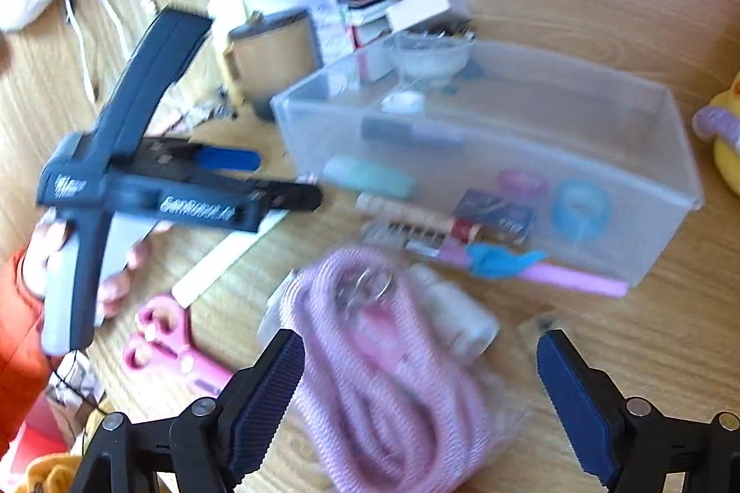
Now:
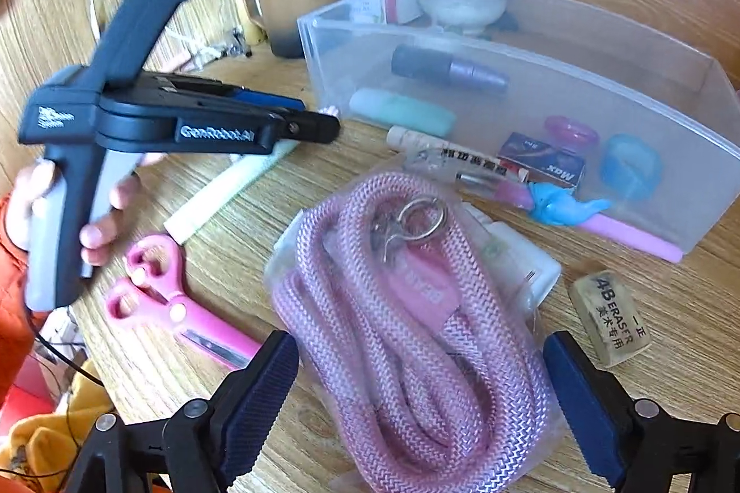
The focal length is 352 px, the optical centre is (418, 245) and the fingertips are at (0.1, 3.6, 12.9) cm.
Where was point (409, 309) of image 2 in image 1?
[368, 357]
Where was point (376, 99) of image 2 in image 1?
[347, 167]
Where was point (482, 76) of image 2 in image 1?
[441, 136]
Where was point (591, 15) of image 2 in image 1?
[547, 59]
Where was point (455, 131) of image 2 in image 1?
[416, 193]
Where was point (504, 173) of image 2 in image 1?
[444, 239]
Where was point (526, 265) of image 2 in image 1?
[458, 323]
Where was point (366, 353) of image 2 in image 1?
[337, 391]
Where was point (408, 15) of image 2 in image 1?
[378, 72]
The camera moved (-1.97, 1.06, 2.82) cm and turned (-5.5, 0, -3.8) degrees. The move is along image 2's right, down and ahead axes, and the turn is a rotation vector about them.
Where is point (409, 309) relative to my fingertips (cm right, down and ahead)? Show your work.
Match in image 1: (368, 357)
Lens distortion: small
With the camera's turn undone = (368, 357) rotated by (5.5, 0, 3.8) degrees = (363, 317)
Disparity in x = 363 - 409 = -46 px
Pixels from centre = 363 - 418 = -55 px
Depth = (focal length · move right - pixels from centre · move ahead) / disparity = (352 · (-1.97) - (-55) · 2.82) / (-46) = (-693.44 - (-155.1)) / (-46) = -538.34 / (-46) = 11.7 cm
Right of the camera = (x - centre x) · depth / focal length = (409 - 418) · 11.7 / 352 = -0.3 cm
Down from the camera = (y - centre y) · depth / focal length = (309 - 245) · 11.7 / 352 = 2.1 cm
Offset = (right, down, depth) - fingertips = (-0.3, 2.1, 11.7) - (0.1, 3.6, 12.9) = (-0.4, -1.5, -1.2) cm
Is that point where the fingertips would close? maybe
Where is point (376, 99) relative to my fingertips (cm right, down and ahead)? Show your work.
Match in image 1: (347, 167)
Lens distortion: too large to triangulate
Depth ≈ 19.8 cm
Right of the camera ≈ -2.5 cm
Down from the camera ≈ -8.8 cm
Offset = (right, down, depth) - fingertips = (-2.5, -8.8, 19.8) - (0.1, 3.6, 12.9) = (-2.6, -12.4, 6.9) cm
Is that point where the fingertips would close? no
